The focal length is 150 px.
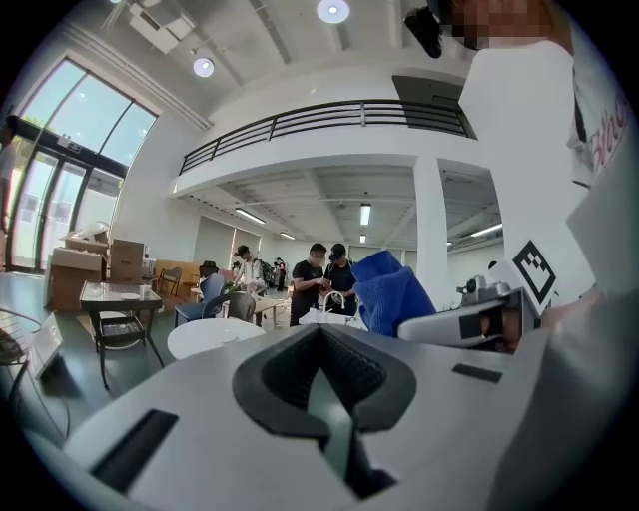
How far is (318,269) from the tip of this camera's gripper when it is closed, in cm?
187.7

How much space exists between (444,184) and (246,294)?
3.23 metres

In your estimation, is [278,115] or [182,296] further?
[182,296]

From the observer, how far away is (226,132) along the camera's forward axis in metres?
2.73

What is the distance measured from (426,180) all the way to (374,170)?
979 mm

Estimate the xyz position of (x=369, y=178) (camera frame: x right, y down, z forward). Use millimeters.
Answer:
(855, -1234, 2262)

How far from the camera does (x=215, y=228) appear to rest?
15.192 ft

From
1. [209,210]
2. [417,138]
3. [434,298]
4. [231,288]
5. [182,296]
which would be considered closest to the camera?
[434,298]

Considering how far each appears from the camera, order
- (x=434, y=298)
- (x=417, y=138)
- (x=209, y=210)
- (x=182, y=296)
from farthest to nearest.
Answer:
(x=209, y=210), (x=182, y=296), (x=417, y=138), (x=434, y=298)

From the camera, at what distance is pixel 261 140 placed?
84.92 inches

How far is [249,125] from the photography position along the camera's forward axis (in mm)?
2273

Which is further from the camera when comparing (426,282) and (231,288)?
(231,288)

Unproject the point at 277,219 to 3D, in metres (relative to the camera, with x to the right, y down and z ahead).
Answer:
(-1.335, -1.105, 4.756)

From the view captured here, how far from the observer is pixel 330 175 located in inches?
92.37

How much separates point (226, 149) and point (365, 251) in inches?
203.28

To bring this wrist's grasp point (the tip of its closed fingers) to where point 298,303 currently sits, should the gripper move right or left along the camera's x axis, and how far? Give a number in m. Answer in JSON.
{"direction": "left", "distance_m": 0.249}

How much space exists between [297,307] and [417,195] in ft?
6.27

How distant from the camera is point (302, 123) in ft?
6.42

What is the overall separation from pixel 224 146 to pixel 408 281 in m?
3.77

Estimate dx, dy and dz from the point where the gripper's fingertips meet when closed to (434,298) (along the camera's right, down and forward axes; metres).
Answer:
(1.043, 0.363, 1.016)

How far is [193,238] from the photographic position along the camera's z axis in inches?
148.88

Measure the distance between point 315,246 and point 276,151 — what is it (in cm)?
141.6

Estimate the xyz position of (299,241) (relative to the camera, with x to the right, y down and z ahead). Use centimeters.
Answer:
(-71.4, -44.5, 561.1)

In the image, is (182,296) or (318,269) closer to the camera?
(318,269)

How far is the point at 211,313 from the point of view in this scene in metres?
1.34

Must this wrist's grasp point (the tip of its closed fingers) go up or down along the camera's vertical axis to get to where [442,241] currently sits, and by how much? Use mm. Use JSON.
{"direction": "up", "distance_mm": 162}

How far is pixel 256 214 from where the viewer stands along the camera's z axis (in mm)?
4332
